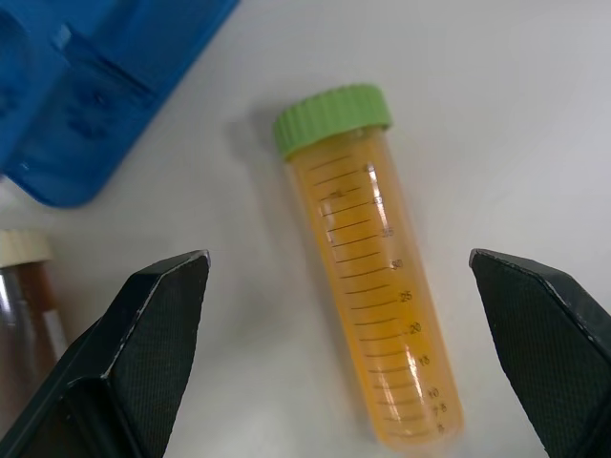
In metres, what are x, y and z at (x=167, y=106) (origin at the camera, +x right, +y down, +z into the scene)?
(-0.052, -0.046, 0.140)

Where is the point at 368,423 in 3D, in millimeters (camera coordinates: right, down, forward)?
(22, 68, 132)

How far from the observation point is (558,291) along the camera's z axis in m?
0.068

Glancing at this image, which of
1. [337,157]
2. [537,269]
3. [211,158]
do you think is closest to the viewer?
[537,269]

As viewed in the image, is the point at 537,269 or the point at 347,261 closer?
the point at 537,269

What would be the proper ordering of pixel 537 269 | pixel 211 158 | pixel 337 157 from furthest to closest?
pixel 211 158, pixel 337 157, pixel 537 269

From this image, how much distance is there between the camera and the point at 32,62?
99mm

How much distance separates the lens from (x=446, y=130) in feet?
0.422

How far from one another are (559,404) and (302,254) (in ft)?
0.277

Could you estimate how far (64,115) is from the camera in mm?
111

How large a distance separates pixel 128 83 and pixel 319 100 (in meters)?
0.064

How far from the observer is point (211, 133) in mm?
138

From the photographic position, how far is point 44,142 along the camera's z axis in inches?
4.43

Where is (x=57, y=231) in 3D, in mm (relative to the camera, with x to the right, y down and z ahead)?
(-94, 0, 143)

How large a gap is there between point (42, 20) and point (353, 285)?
11.2cm

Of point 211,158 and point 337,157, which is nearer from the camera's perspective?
point 337,157

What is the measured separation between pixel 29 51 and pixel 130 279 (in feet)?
0.241

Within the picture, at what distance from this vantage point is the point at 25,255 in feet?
0.419

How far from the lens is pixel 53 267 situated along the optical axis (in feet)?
0.469

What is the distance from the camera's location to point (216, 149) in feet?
0.452

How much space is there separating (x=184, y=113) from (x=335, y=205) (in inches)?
2.71

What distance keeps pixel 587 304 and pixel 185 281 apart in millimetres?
79

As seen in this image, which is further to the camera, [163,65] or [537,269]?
[163,65]
